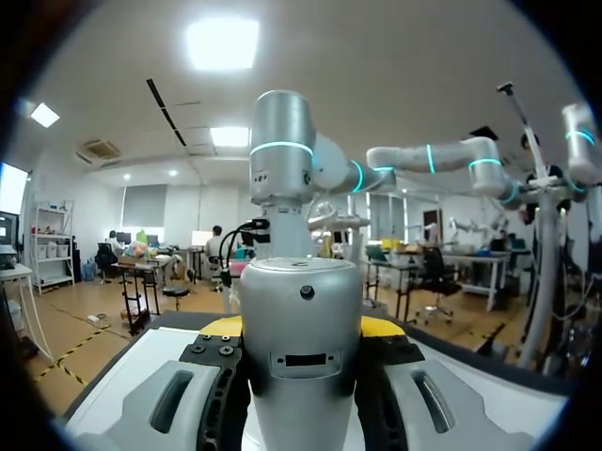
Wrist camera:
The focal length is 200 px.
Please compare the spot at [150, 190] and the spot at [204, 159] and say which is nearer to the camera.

The spot at [204, 159] is closer.

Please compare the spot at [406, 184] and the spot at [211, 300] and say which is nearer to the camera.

The spot at [211, 300] is closer.

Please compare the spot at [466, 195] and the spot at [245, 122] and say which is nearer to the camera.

The spot at [245, 122] is closer.

